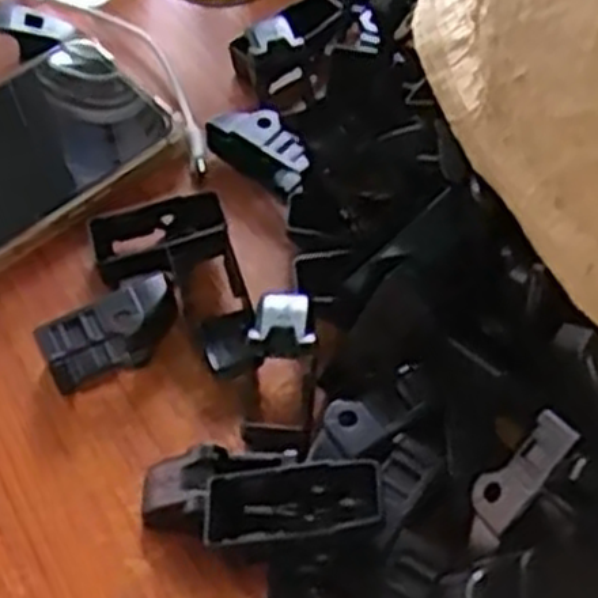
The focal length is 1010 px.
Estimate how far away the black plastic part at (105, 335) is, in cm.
34.8
